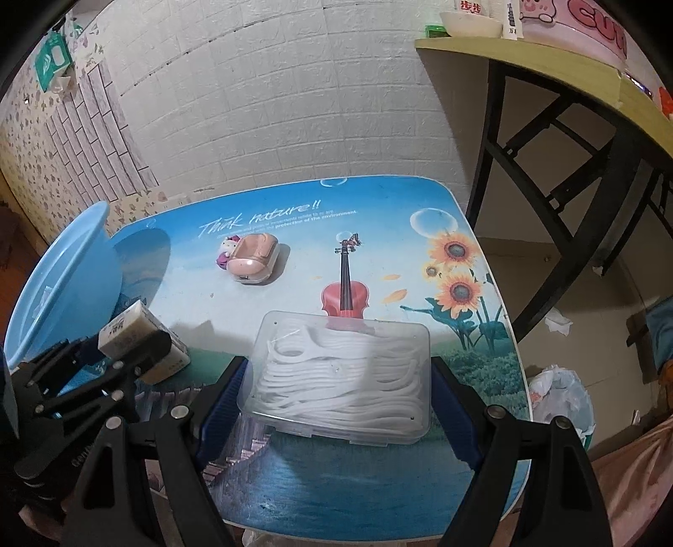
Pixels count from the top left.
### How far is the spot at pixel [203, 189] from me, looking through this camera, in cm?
76.3 cm

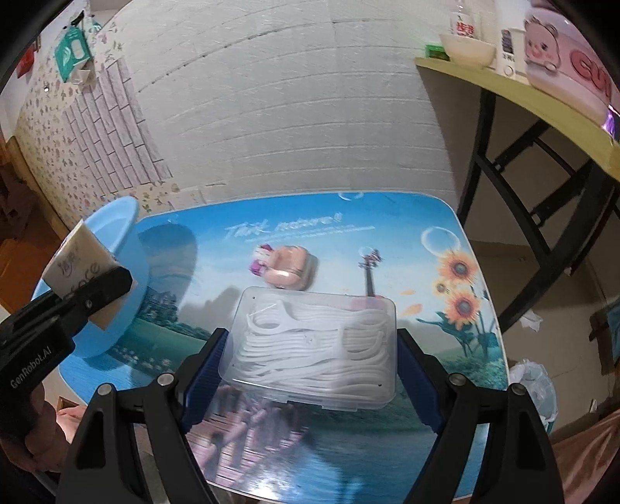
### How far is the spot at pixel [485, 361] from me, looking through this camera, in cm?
14.7 cm

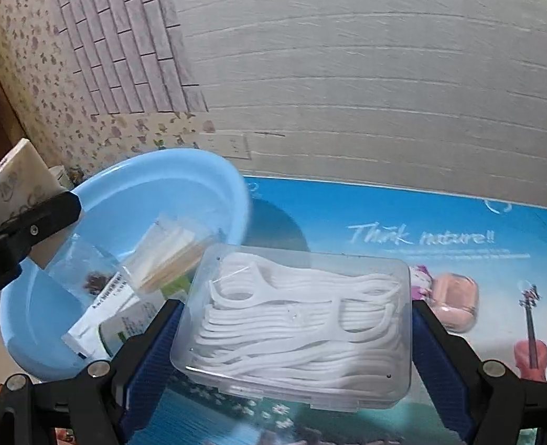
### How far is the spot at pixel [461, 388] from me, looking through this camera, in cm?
6.2 cm

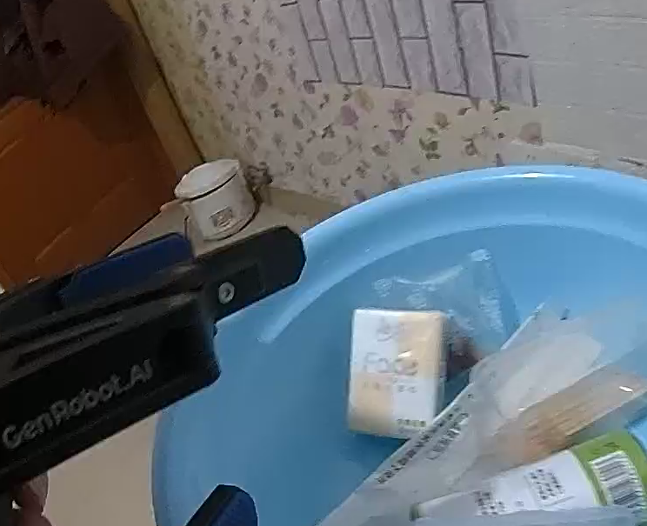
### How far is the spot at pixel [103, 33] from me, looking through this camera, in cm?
170.9 cm

